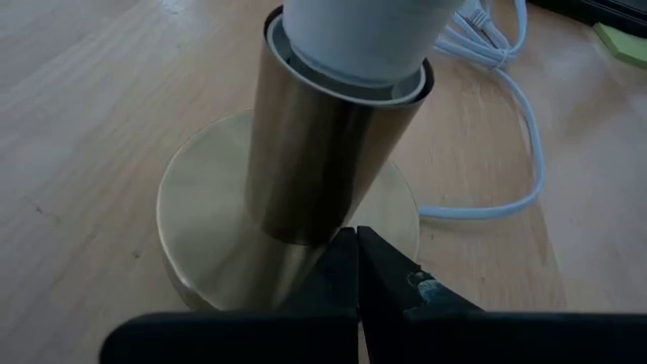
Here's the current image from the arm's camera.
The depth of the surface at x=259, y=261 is 98 mm.
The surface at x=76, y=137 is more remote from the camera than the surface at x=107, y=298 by 30 mm.
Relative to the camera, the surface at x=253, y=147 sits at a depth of 87 mm.
